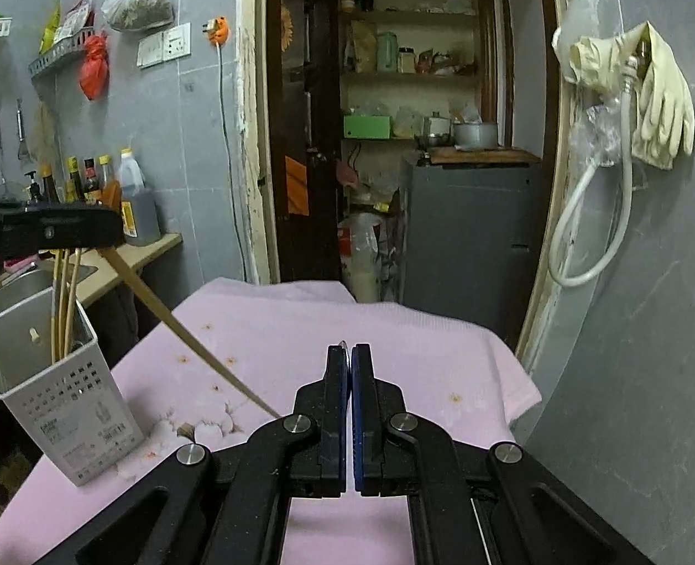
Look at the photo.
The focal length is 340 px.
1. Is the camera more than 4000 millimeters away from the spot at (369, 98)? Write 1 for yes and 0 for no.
0
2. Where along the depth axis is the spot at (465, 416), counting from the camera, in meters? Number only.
0.331
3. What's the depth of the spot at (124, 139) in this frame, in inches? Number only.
28.7
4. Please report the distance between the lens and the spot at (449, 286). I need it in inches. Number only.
45.3
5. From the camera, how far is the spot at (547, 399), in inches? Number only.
33.6
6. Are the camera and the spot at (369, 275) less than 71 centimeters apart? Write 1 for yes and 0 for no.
0
